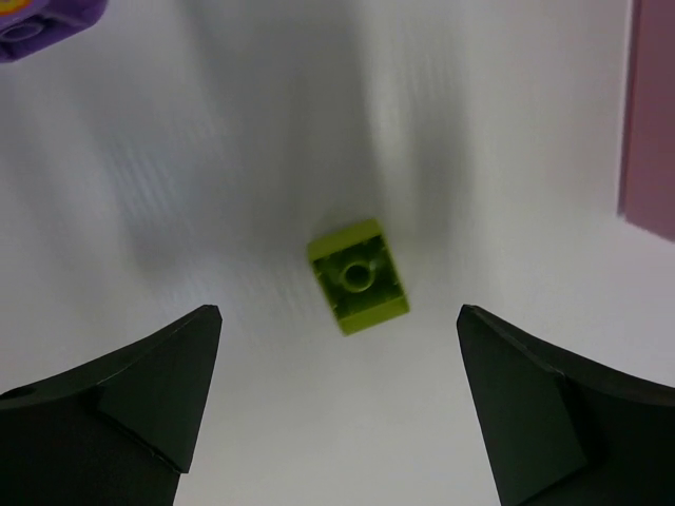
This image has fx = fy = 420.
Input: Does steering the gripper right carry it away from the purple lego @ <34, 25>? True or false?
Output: true
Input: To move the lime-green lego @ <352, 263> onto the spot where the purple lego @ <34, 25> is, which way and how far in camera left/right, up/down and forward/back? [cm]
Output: left: 10; up: 7; back: 3
